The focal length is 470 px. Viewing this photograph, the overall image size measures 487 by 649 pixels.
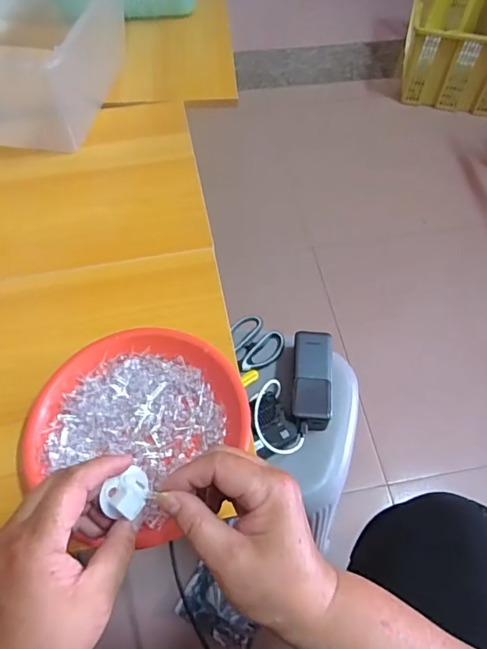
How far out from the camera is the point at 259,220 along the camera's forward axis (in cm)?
124.6

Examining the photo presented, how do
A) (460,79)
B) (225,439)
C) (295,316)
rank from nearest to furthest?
(225,439) → (295,316) → (460,79)

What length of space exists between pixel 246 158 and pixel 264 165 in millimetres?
62

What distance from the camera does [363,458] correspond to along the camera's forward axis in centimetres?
95.2

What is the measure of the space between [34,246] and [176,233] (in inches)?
6.69

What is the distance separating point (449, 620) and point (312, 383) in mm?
308

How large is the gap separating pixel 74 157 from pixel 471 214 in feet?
3.38

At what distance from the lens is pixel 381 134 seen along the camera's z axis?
54.93 inches

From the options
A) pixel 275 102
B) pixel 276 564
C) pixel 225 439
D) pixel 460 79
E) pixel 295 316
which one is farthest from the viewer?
pixel 275 102

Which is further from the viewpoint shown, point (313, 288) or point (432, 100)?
point (432, 100)

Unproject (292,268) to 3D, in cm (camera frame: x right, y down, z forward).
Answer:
(12.4, -14.2, 116.8)

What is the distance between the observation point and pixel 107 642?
2.597ft

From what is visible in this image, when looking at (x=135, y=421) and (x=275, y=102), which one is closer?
(x=135, y=421)

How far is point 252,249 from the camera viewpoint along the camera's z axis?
120.0 centimetres

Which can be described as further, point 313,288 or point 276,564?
point 313,288

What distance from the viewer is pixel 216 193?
4.296 feet

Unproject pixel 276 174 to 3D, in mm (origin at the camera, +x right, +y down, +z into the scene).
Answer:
(101, -455, 1400)

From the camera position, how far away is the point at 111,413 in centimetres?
44.1

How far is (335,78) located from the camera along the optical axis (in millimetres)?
1552

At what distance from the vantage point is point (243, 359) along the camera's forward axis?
0.69 meters

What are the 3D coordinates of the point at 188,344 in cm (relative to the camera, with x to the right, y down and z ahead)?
(-5.5, 1.9, 46.7)

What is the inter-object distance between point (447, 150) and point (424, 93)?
0.691 ft

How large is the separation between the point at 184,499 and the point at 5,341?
0.32 metres
